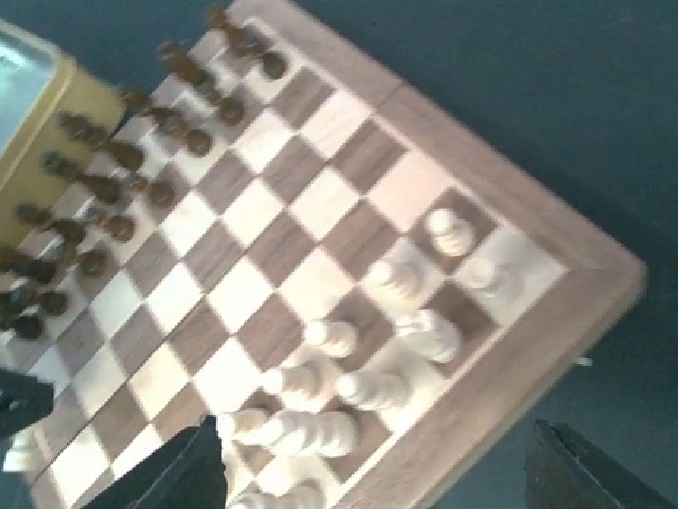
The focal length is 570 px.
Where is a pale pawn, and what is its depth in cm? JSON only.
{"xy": [366, 389], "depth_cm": 20.5}
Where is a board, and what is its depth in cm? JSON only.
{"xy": [320, 187], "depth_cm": 28.2}
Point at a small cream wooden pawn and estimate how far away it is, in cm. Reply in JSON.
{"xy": [332, 338], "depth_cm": 23.4}
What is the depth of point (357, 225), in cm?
26.7
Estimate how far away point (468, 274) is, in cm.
20.7
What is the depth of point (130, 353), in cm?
30.1
